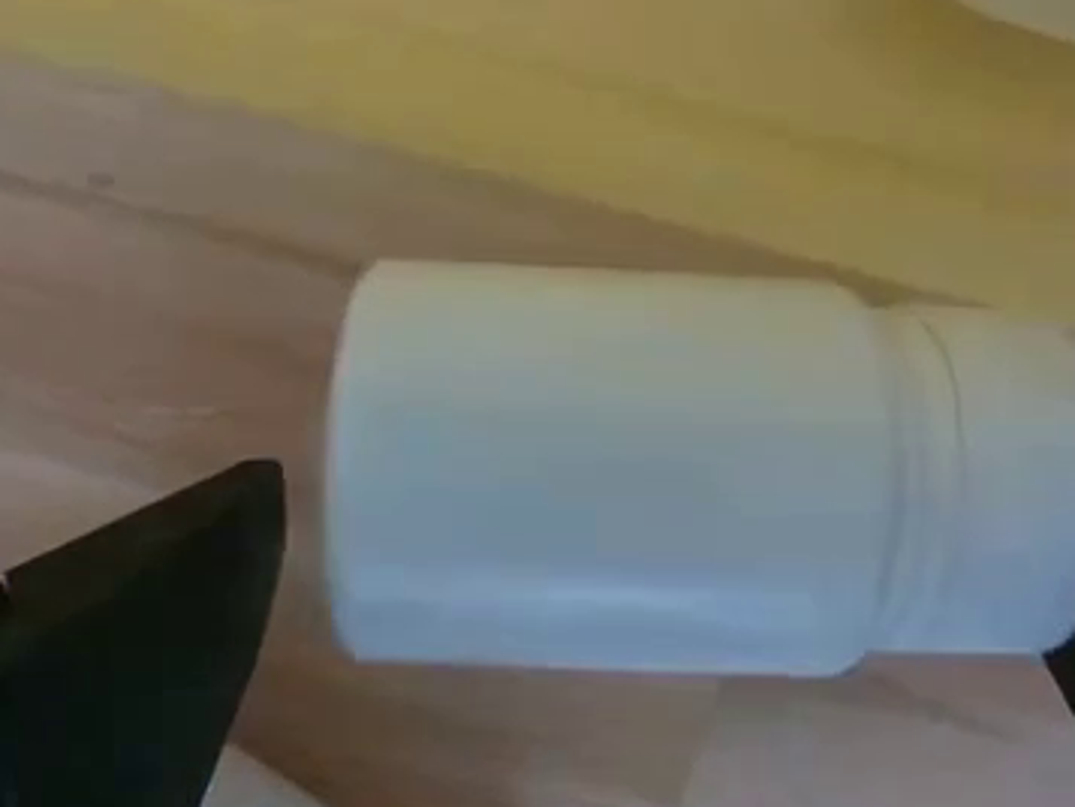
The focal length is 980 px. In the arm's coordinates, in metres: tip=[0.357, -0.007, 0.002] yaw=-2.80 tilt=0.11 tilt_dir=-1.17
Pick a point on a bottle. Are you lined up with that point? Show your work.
Bottle: pixel (715, 474)
Going straight down, the gripper lands at: (647, 493)
Offset right in the image: about 0.003 m
Offset up in the image: about 0.013 m
Image right, in the arm's axes = (cos(yaw), sin(yaw)) = (cos(-2.80), sin(-2.80)) = (-0.942, -0.335)
Image up, in the arm's axes = (-sin(yaw), cos(yaw)) = (0.335, -0.942)
Move = offset right * image right + offset up * image up = 0.003 * (-0.942, -0.335) + 0.013 * (0.335, -0.942) = (0.002, -0.013) m
Target = tip + move = (0.357, -0.007) + (0.002, -0.013) = (0.359, -0.020) m
Distance to move = sqrt(0.002^2 + (-0.013)^2) = 0.013 m
Lined up (within 0.02 m)? 0.013 < 0.02, so yes
